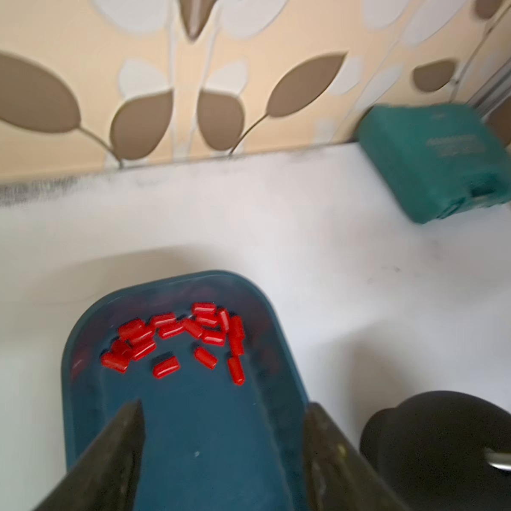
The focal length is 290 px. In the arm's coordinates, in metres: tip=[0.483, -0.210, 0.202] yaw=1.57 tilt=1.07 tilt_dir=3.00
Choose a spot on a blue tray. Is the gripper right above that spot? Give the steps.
Blue tray: at (222, 460)
Going straight down, the gripper lands at: (173, 440)
Gap right in the image: about 0.043 m
Gap up in the image: about -0.013 m
Image right, in the arm's axes = (cos(yaw), sin(yaw)) = (cos(1.57), sin(1.57)) = (0.001, 1.000)
Image up, in the arm's axes = (-sin(yaw), cos(yaw)) = (-1.000, 0.001)
Move = gap right * image right + gap up * image up = 0.043 * (0.001, 1.000) + (-0.013) * (-1.000, 0.001) = (0.013, 0.043) m
New position = tip + move = (0.483, -0.210) + (0.013, 0.043) = (0.496, -0.167) m
Length of the move = sqrt(0.013^2 + 0.043^2) = 0.045 m
Lined up (within 0.02 m)? 0.045 >= 0.02, so no
